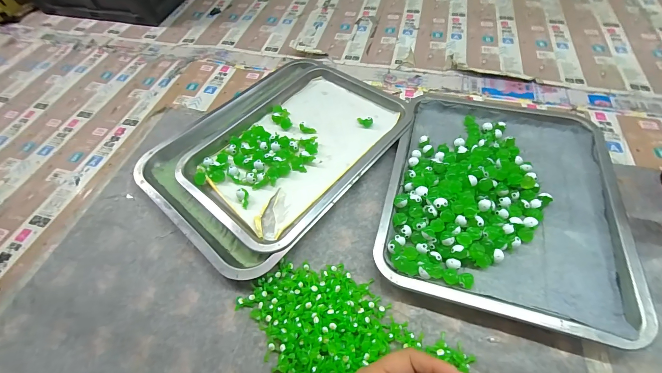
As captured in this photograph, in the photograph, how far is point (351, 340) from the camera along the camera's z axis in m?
0.280

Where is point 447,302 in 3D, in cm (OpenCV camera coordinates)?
(12.0, 11.9, 30.0)

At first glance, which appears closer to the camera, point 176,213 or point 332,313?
point 332,313

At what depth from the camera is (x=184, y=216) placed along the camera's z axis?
1.190 ft

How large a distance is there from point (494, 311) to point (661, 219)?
245 mm

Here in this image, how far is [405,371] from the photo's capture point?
8.18 inches

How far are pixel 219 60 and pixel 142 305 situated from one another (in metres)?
0.454

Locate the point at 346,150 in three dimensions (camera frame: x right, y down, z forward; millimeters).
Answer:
(23, -53, 427)

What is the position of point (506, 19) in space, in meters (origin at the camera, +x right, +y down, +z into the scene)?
(0.363, -0.346, 0.604)

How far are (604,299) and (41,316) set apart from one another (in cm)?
58.7

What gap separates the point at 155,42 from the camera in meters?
0.626

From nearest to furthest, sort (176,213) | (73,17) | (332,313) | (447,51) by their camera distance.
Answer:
(332,313), (176,213), (447,51), (73,17)

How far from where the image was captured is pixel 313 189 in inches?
15.39

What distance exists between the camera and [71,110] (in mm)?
514

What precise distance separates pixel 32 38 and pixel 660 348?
1.157 meters

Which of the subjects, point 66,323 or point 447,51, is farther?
point 447,51

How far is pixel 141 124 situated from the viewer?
1.582ft

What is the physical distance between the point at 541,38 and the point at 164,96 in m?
0.713

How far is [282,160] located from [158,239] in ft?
0.608

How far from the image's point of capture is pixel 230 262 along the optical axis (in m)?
0.331

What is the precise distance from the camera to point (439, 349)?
274mm

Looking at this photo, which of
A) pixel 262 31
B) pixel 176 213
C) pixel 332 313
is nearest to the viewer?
pixel 332 313

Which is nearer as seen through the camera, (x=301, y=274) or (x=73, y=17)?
(x=301, y=274)
